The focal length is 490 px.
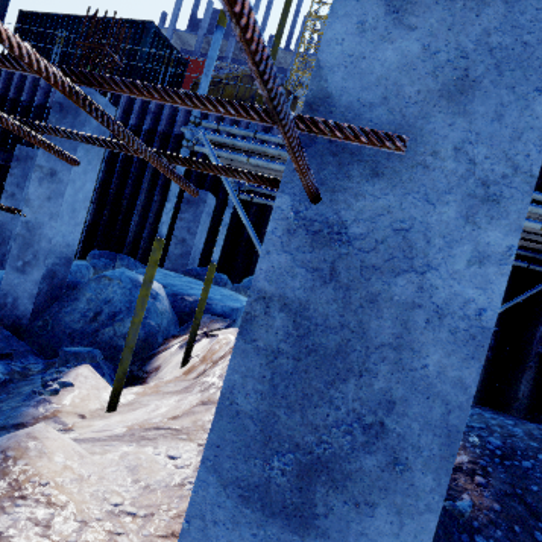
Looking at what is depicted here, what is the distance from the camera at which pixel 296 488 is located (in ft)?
3.88

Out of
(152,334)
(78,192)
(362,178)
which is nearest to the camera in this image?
(362,178)

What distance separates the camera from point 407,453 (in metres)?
1.14

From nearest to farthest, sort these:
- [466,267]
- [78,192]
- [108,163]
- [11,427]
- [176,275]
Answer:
[466,267]
[11,427]
[78,192]
[176,275]
[108,163]

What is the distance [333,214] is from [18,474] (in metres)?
2.17

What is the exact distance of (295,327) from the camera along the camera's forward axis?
48.8 inches

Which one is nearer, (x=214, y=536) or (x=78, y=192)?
(x=214, y=536)

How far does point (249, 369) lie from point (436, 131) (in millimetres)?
762

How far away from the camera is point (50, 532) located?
6.86 feet

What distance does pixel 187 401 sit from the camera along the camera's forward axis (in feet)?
13.5

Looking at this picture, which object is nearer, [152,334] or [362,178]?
[362,178]

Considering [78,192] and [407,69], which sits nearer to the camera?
[407,69]

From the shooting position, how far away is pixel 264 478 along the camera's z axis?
3.94 ft

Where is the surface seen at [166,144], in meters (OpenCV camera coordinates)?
(-3.20, -3.81, 15.46)

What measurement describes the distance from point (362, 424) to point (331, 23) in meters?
1.04

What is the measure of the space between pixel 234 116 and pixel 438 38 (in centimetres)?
65

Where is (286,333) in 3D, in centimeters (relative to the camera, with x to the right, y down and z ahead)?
(4, 16, 124)

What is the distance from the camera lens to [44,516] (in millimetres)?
2182

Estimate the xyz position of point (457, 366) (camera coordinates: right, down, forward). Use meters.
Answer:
(0.45, 0.23, 1.15)

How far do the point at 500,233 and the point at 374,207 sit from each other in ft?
1.01

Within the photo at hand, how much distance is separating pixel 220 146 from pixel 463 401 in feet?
13.2

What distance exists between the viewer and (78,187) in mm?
7453

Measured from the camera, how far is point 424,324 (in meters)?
1.18
